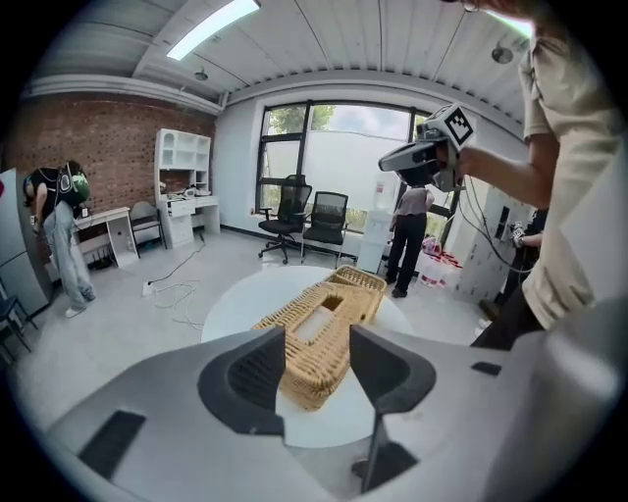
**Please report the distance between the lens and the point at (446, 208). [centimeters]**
187.5 cm

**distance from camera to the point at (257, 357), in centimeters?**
7.0 cm

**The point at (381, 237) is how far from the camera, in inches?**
70.9 in

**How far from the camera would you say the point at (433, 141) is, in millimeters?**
177 mm

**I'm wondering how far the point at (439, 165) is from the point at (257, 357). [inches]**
14.3 in

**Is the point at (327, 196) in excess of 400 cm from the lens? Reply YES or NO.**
NO

